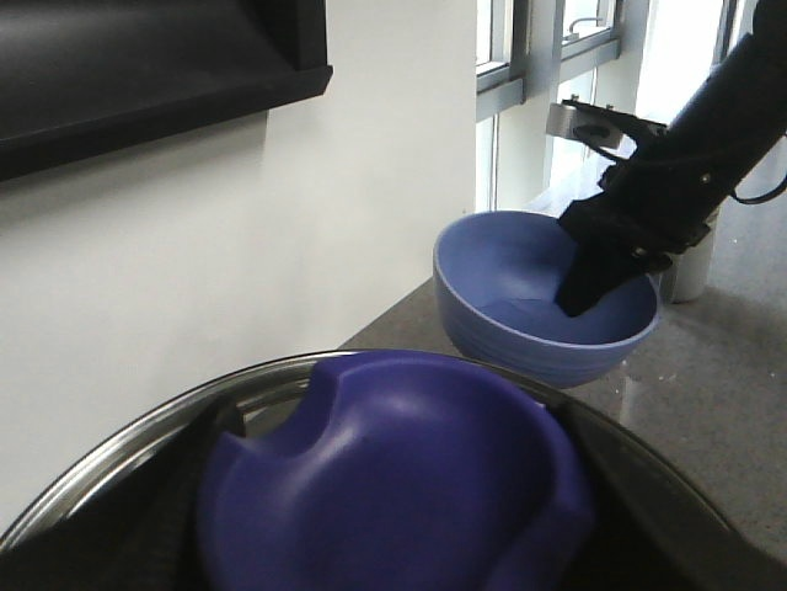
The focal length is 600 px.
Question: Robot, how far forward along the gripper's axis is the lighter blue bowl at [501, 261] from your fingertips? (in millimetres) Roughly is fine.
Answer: 346

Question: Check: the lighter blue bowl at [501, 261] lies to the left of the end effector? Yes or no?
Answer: No.

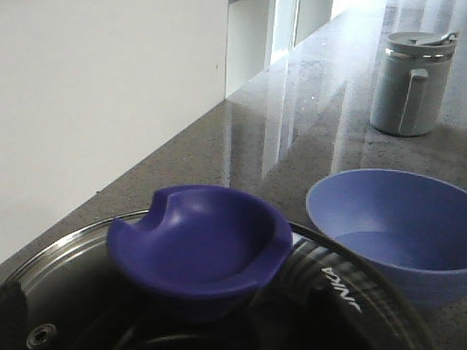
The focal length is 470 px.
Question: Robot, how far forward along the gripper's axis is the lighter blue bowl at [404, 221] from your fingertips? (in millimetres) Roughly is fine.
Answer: 305

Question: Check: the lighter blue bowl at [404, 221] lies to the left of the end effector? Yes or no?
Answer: No.

